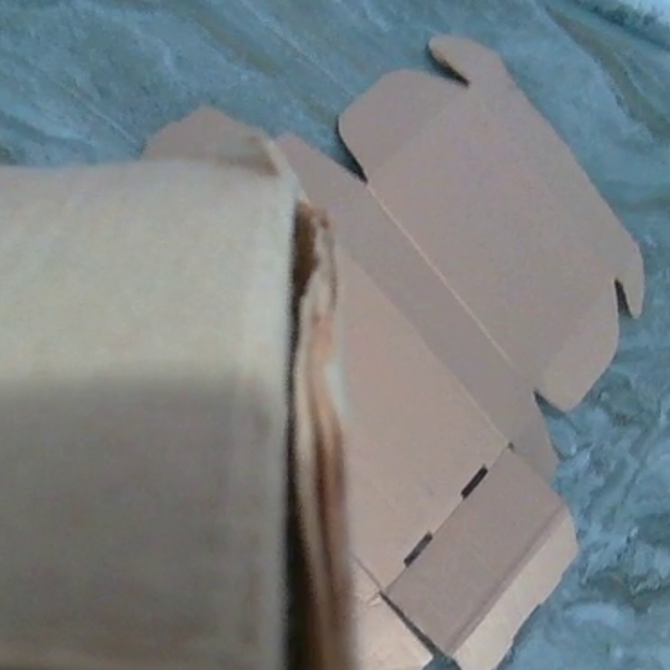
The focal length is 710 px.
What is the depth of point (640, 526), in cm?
40.9
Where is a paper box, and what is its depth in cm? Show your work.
Location: (488, 265)
Opposite edges: (433, 42), (527, 617)
Apparent size = √((527 - 433)² + (617 - 42)²) = 583 px
Real size ≈ 31.7 cm
Distance from the camera = focal length · real size / apparent size = 710 · 31.7 / 583 = 38.6 cm
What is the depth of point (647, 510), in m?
0.41
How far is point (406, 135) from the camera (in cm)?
36.7
